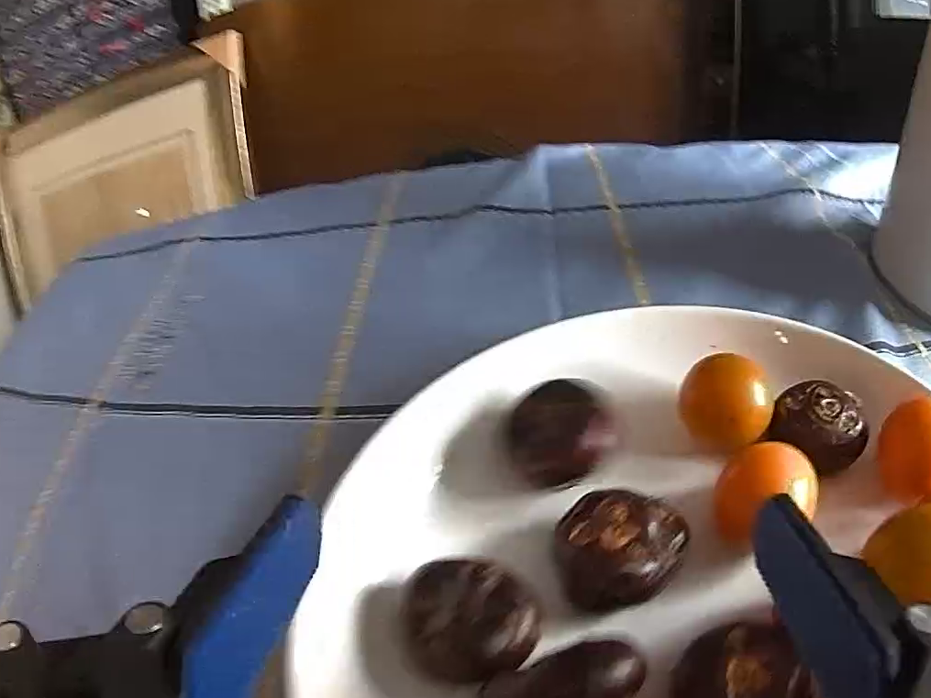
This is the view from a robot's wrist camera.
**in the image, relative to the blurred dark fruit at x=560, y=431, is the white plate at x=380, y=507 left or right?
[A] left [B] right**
[A] left

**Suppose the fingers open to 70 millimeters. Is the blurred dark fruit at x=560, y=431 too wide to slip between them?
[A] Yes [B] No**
[B] No

